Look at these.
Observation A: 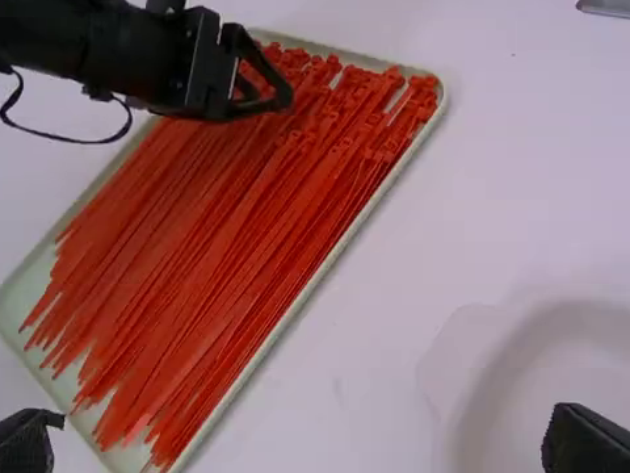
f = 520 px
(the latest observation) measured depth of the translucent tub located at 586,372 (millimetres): 274
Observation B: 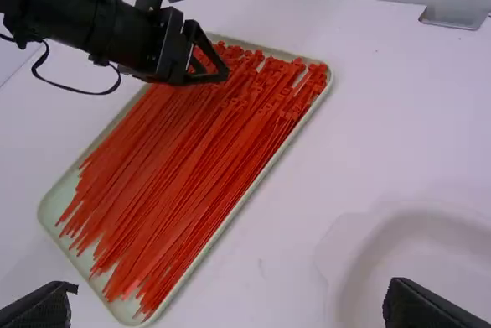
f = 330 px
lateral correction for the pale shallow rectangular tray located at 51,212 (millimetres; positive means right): -246
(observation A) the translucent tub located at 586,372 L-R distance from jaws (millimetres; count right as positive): 153
